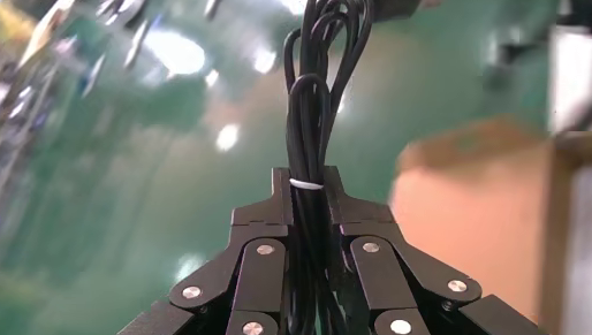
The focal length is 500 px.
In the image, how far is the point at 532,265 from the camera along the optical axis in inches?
18.34

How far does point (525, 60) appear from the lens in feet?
2.114

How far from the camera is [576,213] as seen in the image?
504mm

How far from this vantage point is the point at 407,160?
651 mm

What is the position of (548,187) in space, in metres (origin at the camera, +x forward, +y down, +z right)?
(0.489, 0.019, 0.241)

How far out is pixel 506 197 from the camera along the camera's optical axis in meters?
0.517

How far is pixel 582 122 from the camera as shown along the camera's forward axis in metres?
0.548

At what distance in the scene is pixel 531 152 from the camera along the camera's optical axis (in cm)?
51.4

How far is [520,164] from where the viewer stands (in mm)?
519

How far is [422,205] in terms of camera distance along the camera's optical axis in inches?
23.74
